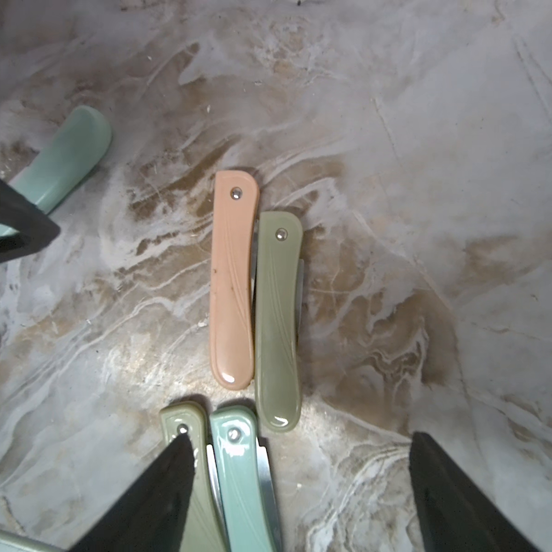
**Question:** What is the forward (approach-axis) distance from the jaw tips to the peach knife at pixel (232, 282)?
**Answer:** 7.0 cm

**Question:** As viewed from the wrist camera, by how much is the peach knife at pixel (232, 282) above or below the gripper's line?
**Answer:** 1.8 cm up

**Question:** How far does the peach knife at pixel (232, 282) sit to either side of the jaws?
**Answer:** 3.5 cm to the left

